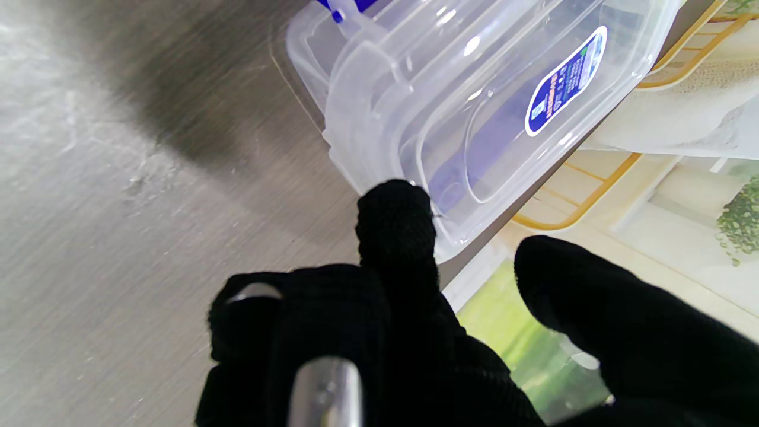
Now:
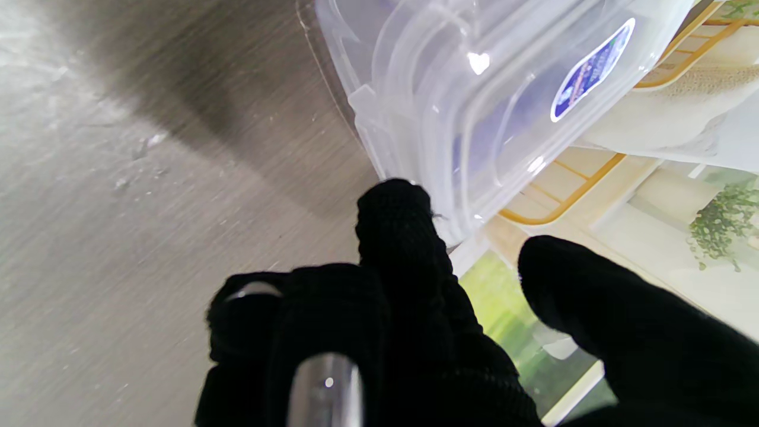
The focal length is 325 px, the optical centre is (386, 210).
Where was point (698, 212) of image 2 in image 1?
[725, 206]
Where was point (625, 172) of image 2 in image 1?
[643, 171]
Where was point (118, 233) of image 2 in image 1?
[134, 232]
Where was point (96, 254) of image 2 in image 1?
[112, 255]
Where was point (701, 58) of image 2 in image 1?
[710, 54]
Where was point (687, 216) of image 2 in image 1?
[714, 211]
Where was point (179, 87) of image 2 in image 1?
[191, 83]
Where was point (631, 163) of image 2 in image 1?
[648, 162]
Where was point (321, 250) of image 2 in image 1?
[334, 257]
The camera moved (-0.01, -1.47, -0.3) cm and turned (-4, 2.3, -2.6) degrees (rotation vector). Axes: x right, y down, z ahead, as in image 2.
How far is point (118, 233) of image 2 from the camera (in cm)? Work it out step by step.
In image 1: (134, 232)
Lens distortion: small
Corrected for the turn = (134, 232) rotated by (4, -2.3, 2.6) degrees = (112, 198)
Shift in y = 198 − 233 = -35 px
Pixels from centre = 198 − 210 = -12 px
Depth = (focal length × move down − pixels from centre × move ahead) / shift = (325 × (-1.47) − (-12) × (-0.3)) / (-35) = (-477.75 − 3.6) / (-35) = -481.35 / (-35) = 13.8 cm
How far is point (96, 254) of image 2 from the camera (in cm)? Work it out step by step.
In image 1: (112, 255)
Lens distortion: small
Corrected for the turn = (112, 255) rotated by (4, -2.3, 2.6) degrees = (89, 220)
Shift in y = 220 − 254 = -34 px
Pixels from centre = 220 − 210 = 10 px
Depth = (focal length × move down − pixels from centre × move ahead) / shift = (325 × (-1.47) − 10 × (-0.3)) / (-34) = (-477.75 − (-3)) / (-34) = -474.75 / (-34) = 14.0 cm
